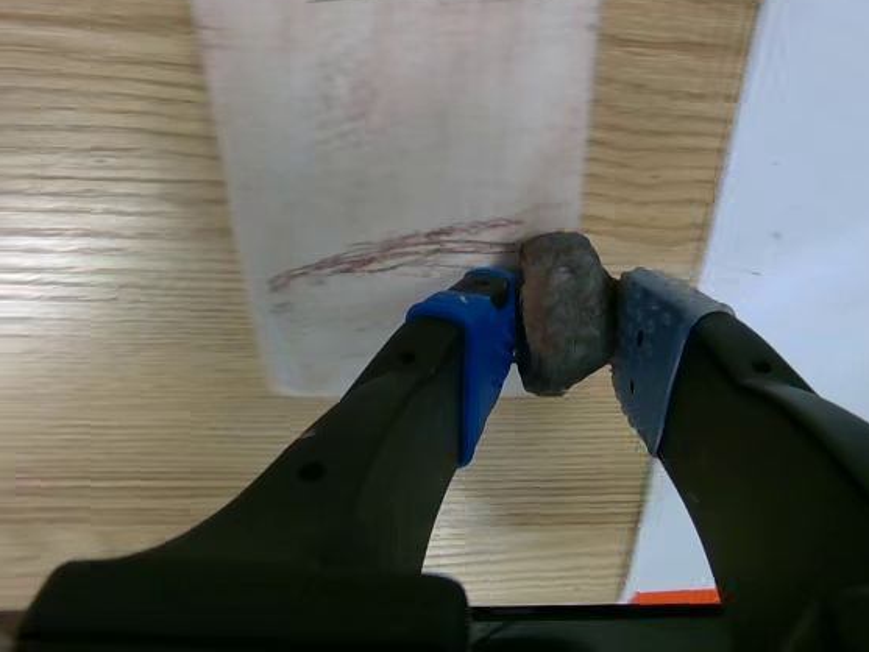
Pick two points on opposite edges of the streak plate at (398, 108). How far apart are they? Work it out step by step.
Actual size ~ 6.0 cm
Edges: (220, 150), (584, 150)
Apparent size = 584 - 220 = 364 px
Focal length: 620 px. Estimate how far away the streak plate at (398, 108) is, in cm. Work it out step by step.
Distance = focal length * actual size / apparent size = 620 * 6.0 / 364 = 10.2 cm
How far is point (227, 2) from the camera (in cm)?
9.0
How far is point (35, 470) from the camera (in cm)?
14.7
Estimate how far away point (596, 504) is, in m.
0.165
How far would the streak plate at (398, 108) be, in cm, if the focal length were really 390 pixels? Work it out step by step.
Distance = focal length * actual size / apparent size = 390 * 6.0 / 364 = 6.4 cm
